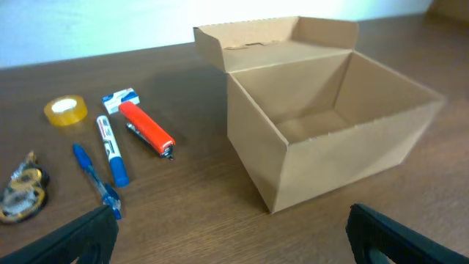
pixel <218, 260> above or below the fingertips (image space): below
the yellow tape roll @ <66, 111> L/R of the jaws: left
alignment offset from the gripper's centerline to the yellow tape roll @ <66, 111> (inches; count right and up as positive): (-9.9, -2.1)
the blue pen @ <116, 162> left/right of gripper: left
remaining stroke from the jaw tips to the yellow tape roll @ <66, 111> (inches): 10.2
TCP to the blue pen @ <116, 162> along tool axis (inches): 6.7
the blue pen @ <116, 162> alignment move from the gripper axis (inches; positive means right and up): (-5.7, -3.4)
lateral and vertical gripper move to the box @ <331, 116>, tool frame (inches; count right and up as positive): (6.1, -2.8)
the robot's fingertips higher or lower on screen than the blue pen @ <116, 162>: lower
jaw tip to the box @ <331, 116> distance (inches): 13.1
